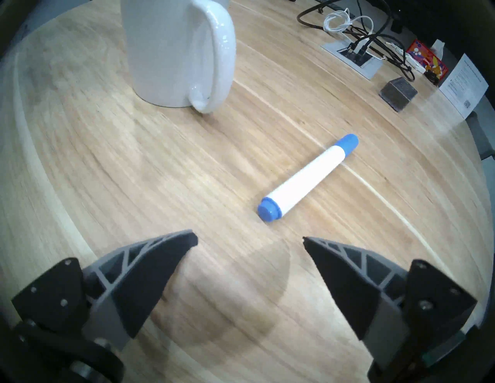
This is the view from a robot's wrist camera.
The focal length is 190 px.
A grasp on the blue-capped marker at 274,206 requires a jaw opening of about 1.7 cm.
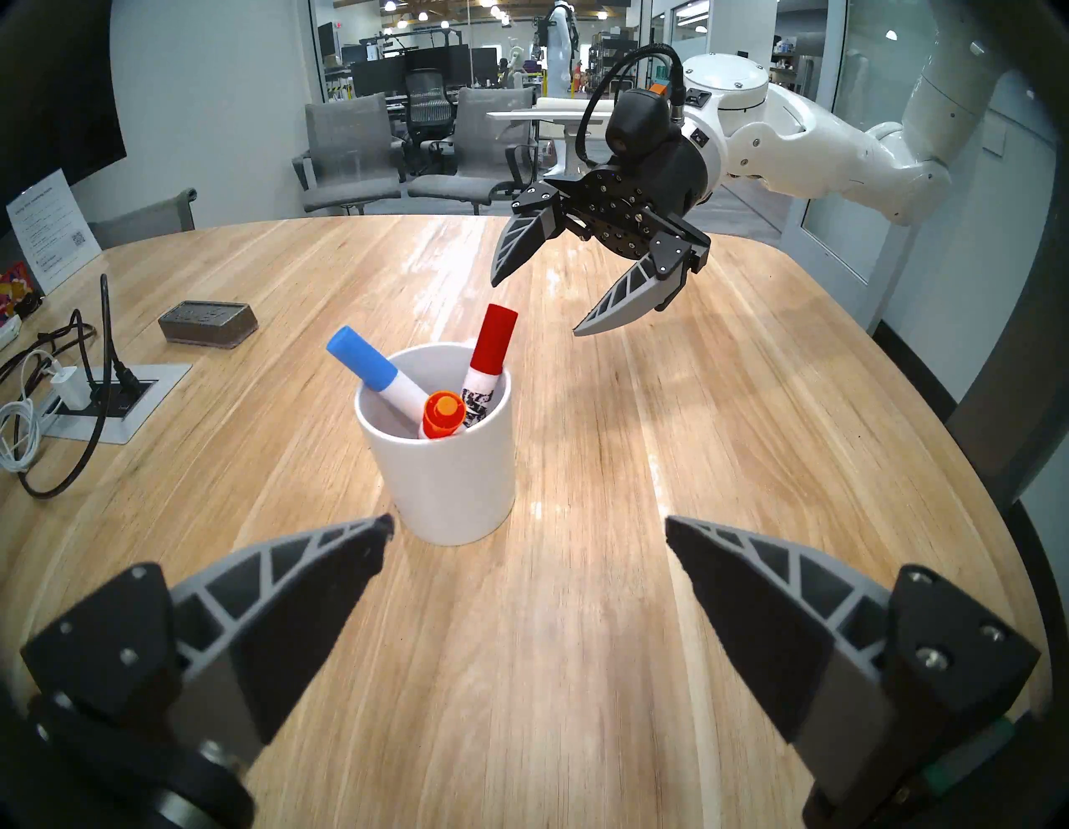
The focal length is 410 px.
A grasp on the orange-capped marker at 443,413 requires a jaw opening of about 2.0 cm.
